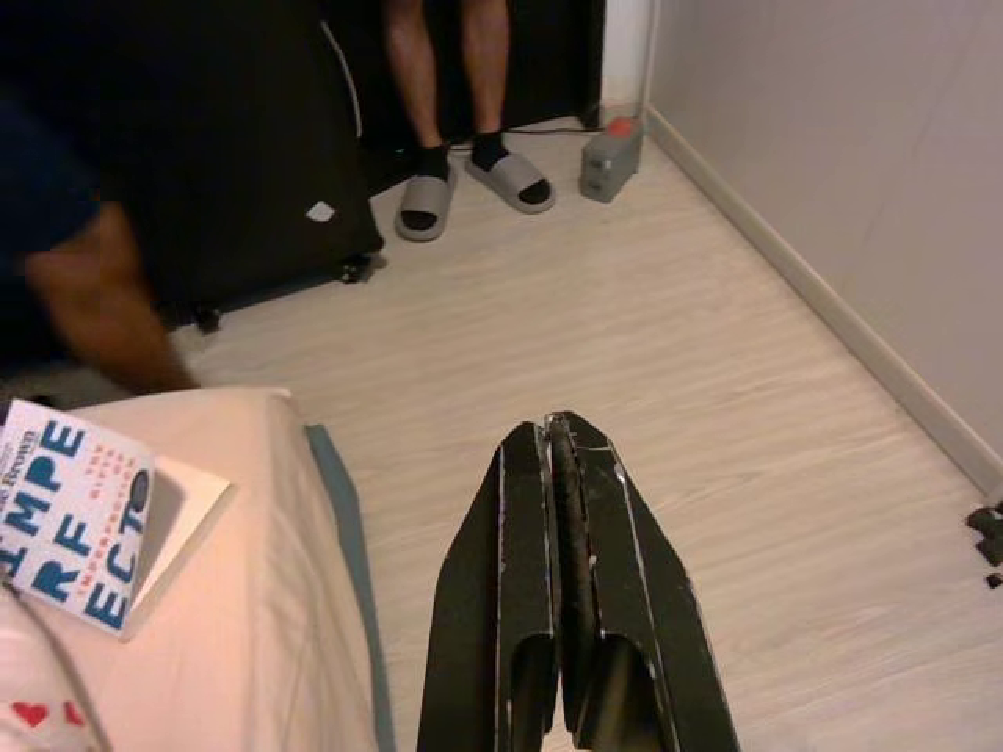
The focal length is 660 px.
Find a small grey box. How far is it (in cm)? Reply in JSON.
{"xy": [611, 157], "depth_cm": 138.1}
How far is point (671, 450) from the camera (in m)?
1.030
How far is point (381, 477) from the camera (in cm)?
103.3
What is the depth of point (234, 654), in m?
0.479
